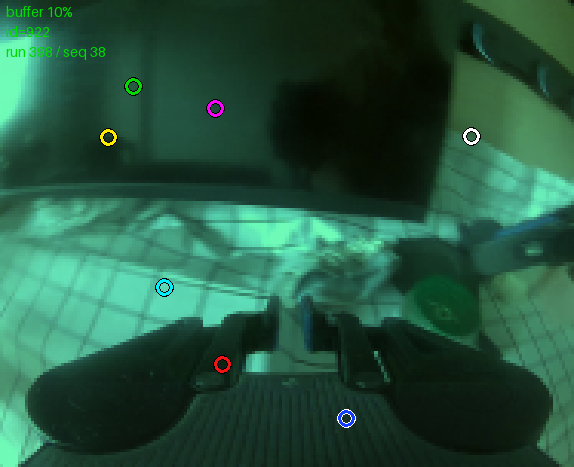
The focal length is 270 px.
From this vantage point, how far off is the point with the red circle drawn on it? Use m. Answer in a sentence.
The estimated depth of the point with the red circle drawn on it from the camera is 0.066 m.
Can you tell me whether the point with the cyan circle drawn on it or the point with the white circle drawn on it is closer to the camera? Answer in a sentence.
The nearer to the camera, of the point with the cyan circle drawn on it and the point with the white circle drawn on it, is the point with the cyan circle drawn on it.
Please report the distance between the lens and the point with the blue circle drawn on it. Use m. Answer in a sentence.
The camera's distance to the point with the blue circle drawn on it comes out to 0.047 m.
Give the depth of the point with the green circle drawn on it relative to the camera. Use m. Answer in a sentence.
The z-distance from the camera to the point with the green circle drawn on it is 0.188 m.
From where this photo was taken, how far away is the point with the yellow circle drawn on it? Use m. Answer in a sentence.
Along the camera's viewing axis, the point with the yellow circle drawn on it is 0.215 m out.
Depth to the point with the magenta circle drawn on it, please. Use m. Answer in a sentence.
As far as I can tell, the point with the magenta circle drawn on it is 0.206 m from the camera.
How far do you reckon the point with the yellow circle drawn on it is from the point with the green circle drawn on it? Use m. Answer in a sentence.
Straight-line distance, the point with the yellow circle drawn on it to the point with the green circle drawn on it: 0.062 m.
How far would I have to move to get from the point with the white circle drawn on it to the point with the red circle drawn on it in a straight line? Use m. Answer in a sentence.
From the point with the white circle drawn on it to the point with the red circle drawn on it it is 0.437 m.
